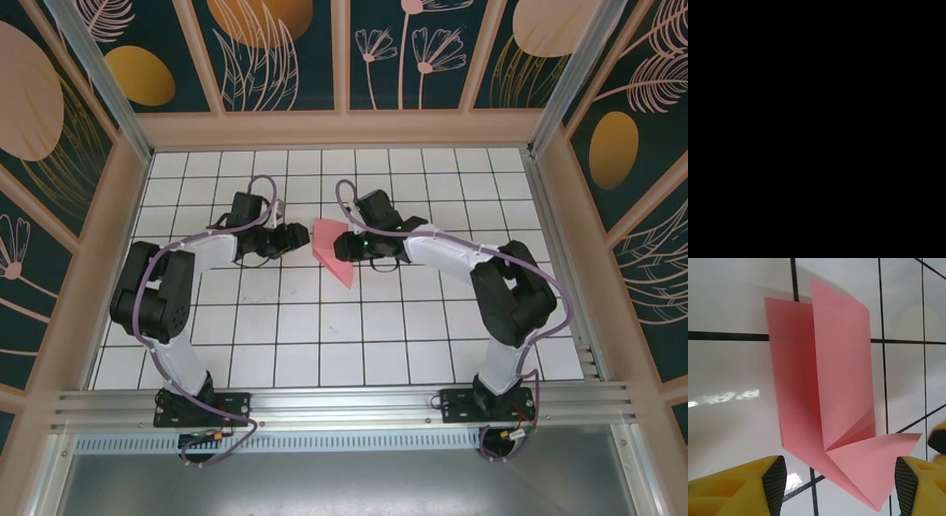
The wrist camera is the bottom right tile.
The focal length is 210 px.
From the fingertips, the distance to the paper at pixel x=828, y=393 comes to 6.7 centimetres.
